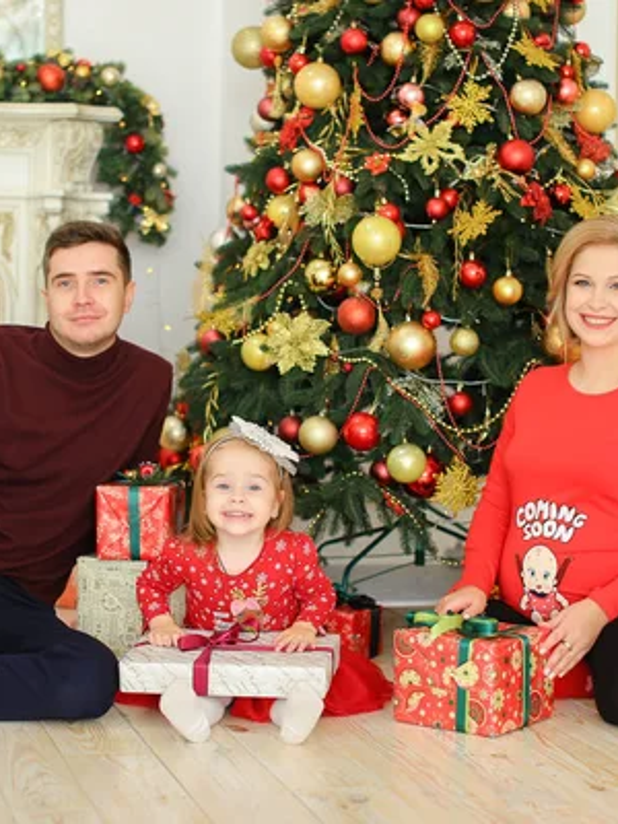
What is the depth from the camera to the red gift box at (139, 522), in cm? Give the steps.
Edges: (95, 512), (182, 512)
Actual span parallel to the image plane ≈ 16.0 cm
Span in pixels = 182 - 95 = 87 px
Focal length ≈ 1570 px
Distance from the camera = focal length * actual span / span in pixels = 1570 * 16.0 / 87 = 288.7 cm
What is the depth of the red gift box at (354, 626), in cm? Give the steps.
Edges: (366, 595), (366, 656)
Actual span parallel to the image plane ≈ 12.8 cm
Span in pixels = 656 - 595 = 61 px
Distance from the camera = focal length * actual span / span in pixels = 1570 * 12.8 / 61 = 329.4 cm
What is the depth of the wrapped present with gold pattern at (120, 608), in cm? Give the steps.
Edges: (76, 606), (185, 606)
Actual span parallel to the image plane ≈ 20.5 cm
Span in pixels = 185 - 76 = 109 px
Distance from the camera = focal length * actual span / span in pixels = 1570 * 20.5 / 109 = 295.3 cm
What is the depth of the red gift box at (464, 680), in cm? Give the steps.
Edges: (393, 683), (553, 683)
Actual span parallel to the image plane ≈ 27.4 cm
Span in pixels = 553 - 393 = 160 px
Distance from the camera = focal length * actual span / span in pixels = 1570 * 27.4 / 160 = 268.9 cm
